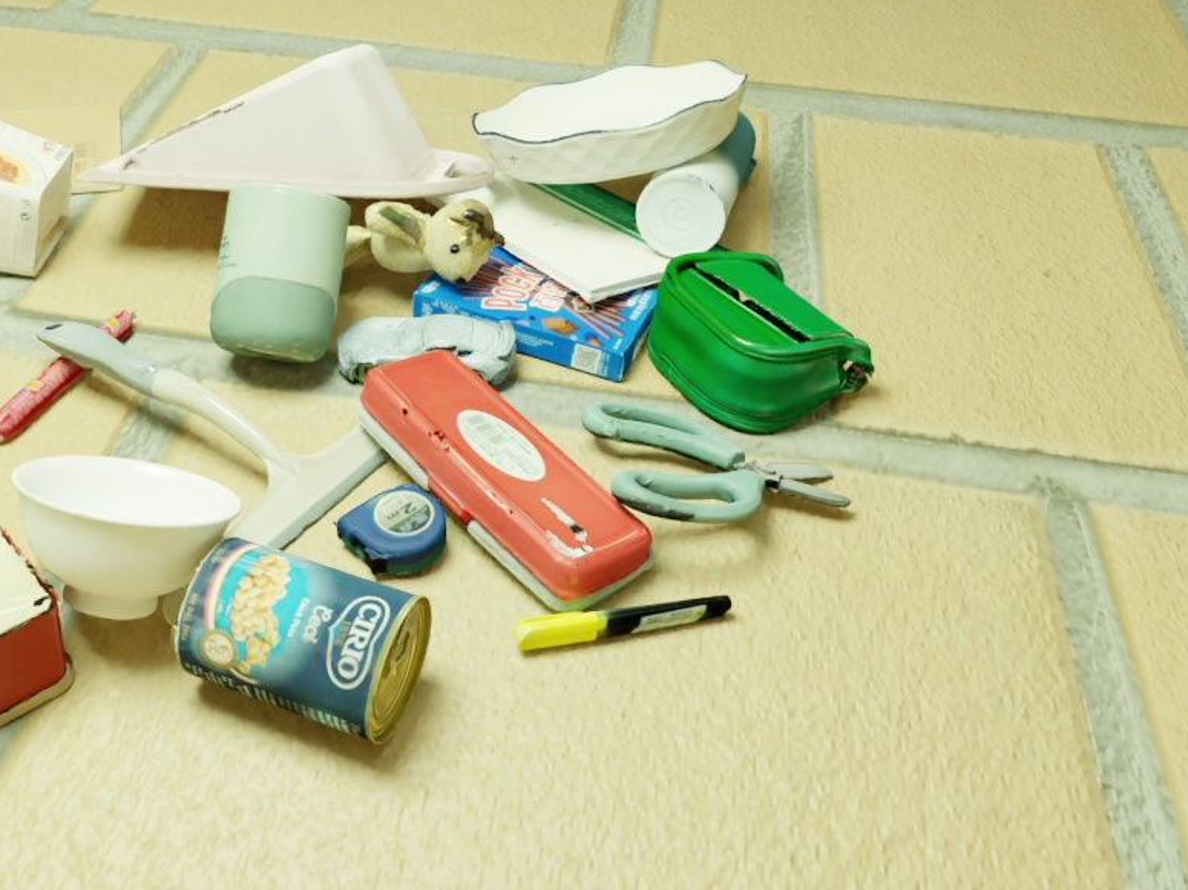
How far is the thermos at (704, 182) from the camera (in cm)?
108.5
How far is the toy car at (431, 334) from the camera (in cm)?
94.4
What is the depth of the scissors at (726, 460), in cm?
83.2
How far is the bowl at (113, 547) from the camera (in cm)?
73.7
